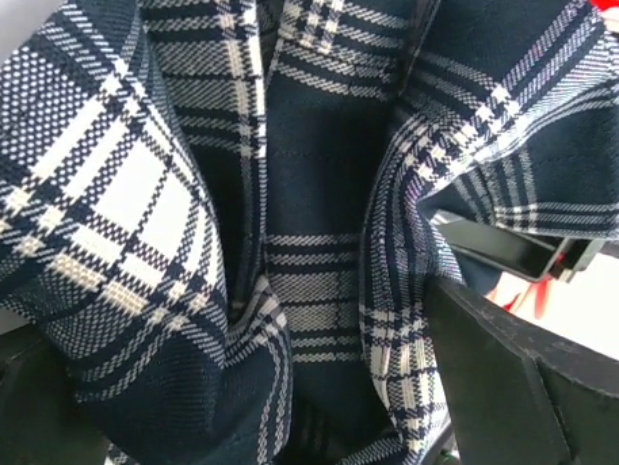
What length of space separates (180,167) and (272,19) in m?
0.06

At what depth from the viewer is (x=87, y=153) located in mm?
83

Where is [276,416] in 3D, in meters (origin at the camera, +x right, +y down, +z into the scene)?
(-0.007, 0.042, 0.122)

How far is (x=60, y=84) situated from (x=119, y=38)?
15 mm

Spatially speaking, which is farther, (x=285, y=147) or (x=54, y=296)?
(x=285, y=147)

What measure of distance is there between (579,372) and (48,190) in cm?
8.5

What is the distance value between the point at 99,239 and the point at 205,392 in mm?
39

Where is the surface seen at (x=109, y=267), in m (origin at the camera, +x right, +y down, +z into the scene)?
(-0.034, 0.006, 0.089)

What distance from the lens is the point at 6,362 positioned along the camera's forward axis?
86 mm

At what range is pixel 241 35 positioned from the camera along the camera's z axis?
107 mm

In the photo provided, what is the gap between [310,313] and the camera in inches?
5.59

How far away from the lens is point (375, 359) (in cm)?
13.9

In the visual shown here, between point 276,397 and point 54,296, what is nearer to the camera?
point 54,296

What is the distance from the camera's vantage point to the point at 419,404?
0.455ft

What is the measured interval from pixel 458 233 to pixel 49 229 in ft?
0.83

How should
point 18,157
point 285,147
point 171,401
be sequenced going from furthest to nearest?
point 285,147
point 171,401
point 18,157

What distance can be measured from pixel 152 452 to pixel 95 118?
6.7 cm

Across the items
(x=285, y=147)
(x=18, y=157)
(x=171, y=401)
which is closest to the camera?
(x=18, y=157)

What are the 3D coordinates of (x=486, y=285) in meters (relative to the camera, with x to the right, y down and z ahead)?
(0.109, 0.032, 0.326)

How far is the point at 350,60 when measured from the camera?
13.1 cm

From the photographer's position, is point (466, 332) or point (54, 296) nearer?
point (54, 296)

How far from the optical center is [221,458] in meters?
0.11

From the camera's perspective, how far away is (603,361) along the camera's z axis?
0.288 ft
